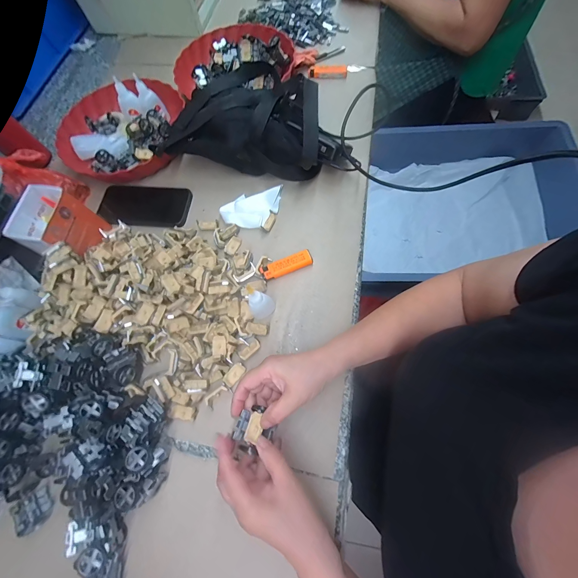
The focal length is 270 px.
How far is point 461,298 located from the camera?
0.31 metres

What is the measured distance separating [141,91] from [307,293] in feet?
1.64

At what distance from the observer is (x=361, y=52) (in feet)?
2.04

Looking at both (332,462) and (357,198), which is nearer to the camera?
(332,462)

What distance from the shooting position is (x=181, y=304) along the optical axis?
383 millimetres

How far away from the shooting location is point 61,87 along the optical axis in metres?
0.67

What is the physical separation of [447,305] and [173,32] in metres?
0.90

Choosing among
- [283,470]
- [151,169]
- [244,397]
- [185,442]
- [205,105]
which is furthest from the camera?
[151,169]

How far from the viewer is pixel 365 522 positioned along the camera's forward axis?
450 mm

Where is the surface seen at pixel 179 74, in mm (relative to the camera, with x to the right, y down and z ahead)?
(-231, -453, 577)

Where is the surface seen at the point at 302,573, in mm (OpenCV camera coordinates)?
(12, 263, 253)

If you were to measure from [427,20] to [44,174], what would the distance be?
0.84 metres

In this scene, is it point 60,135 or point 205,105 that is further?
point 60,135

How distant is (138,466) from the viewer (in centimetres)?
30.9

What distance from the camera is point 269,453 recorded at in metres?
0.29

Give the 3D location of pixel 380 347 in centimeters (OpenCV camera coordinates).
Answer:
(11.1, 7.1, 33.0)

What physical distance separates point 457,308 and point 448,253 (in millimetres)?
448

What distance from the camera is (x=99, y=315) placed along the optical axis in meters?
0.37

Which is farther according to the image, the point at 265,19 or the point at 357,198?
the point at 265,19

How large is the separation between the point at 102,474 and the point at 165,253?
28.9 cm

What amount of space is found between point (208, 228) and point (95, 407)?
29.6 centimetres

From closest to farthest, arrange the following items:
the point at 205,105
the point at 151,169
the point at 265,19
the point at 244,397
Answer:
the point at 244,397, the point at 205,105, the point at 151,169, the point at 265,19

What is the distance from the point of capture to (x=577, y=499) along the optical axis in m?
0.13
